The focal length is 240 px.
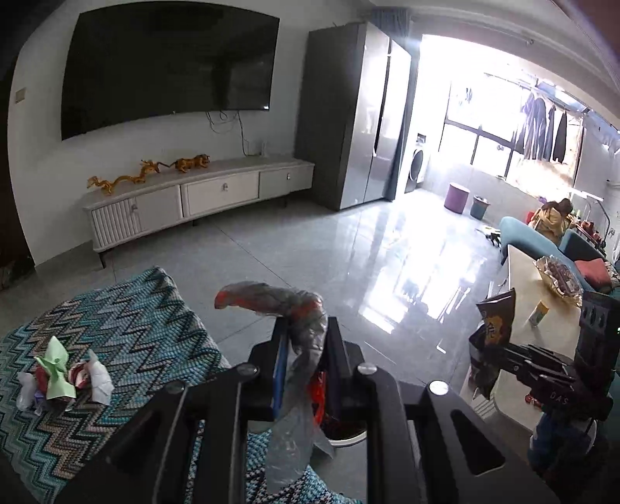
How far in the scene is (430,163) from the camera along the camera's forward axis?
325.2cm

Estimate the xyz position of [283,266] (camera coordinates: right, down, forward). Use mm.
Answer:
(-126, 31, 1325)

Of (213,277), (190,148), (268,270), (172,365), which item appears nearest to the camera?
(172,365)

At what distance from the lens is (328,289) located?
3.988 feet

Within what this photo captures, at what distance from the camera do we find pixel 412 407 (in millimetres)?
64

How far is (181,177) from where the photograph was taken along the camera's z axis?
49.76 inches

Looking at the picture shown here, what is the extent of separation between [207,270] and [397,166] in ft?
7.35

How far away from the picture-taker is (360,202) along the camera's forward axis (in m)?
2.22

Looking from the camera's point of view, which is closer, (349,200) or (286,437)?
(286,437)

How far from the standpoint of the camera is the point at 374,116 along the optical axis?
5.671 ft

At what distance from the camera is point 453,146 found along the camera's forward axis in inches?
115.40

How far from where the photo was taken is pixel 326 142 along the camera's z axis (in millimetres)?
1854

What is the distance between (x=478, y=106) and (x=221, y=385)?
4.07m

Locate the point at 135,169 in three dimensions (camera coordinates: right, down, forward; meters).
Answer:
(-1.120, -0.602, 1.183)

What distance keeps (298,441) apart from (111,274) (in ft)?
4.85

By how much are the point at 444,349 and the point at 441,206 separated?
8.309 feet

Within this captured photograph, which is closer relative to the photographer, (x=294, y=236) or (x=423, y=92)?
(x=294, y=236)
